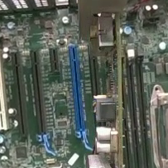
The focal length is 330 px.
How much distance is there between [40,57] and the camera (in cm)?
35.5

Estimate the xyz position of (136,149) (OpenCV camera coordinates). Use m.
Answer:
(0.057, 0.071, 0.351)

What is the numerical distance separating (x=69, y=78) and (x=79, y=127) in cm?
5.4

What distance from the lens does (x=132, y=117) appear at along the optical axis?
1.155 ft

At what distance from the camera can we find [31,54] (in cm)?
34.9

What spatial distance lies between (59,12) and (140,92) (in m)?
0.123

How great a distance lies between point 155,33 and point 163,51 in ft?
0.070

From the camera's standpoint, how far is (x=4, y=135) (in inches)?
13.79

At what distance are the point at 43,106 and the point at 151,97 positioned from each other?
0.117 meters

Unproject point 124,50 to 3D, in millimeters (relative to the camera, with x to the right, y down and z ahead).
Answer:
(44, -35, 356)

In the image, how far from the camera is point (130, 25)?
36.0 cm

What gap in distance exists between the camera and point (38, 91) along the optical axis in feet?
1.159

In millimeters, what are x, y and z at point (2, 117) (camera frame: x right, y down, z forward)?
(-85, 36, 338)

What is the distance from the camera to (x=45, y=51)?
356mm

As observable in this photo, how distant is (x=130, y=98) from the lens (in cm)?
35.4

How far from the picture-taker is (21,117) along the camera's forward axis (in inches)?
13.64
